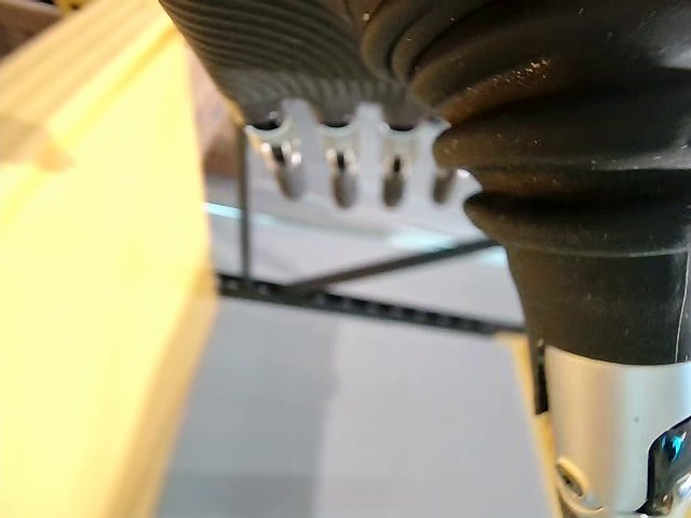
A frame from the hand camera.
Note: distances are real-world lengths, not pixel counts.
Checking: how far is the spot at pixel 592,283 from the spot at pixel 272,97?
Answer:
The distance from the spot at pixel 592,283 to the spot at pixel 272,97 is 9.3 cm.
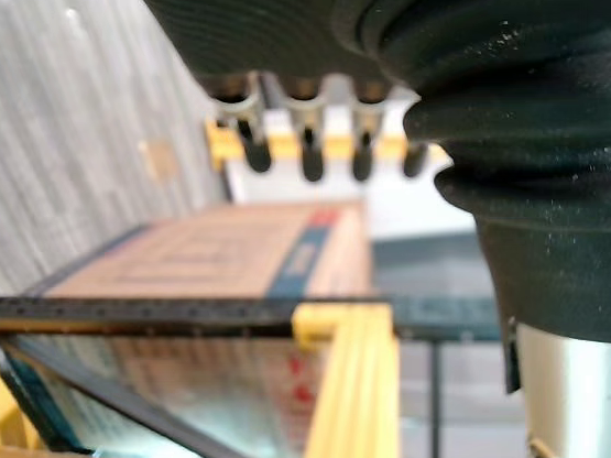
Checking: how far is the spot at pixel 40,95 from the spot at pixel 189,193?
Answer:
The distance from the spot at pixel 40,95 to the spot at pixel 189,193 is 43.4 cm.
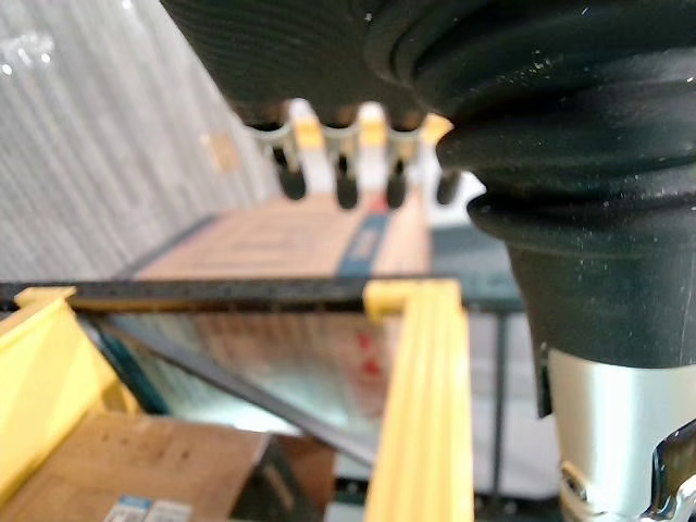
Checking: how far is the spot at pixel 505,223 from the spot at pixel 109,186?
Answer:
The distance from the spot at pixel 505,223 to the spot at pixel 109,186 is 82.7 cm.
